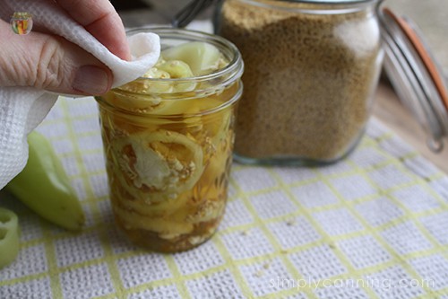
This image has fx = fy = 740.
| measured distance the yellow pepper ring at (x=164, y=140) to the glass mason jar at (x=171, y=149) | 6 millimeters. |
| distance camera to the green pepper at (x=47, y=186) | 392 millimeters. |
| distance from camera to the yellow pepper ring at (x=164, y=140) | 356 millimeters. |
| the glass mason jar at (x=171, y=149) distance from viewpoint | 359 millimeters. |
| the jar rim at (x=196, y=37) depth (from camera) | 404 millimeters. |
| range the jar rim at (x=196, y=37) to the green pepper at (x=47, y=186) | 114 millimeters. |
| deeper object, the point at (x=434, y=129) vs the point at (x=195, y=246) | The point at (x=434, y=129). |
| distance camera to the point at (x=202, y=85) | 356 millimeters. |
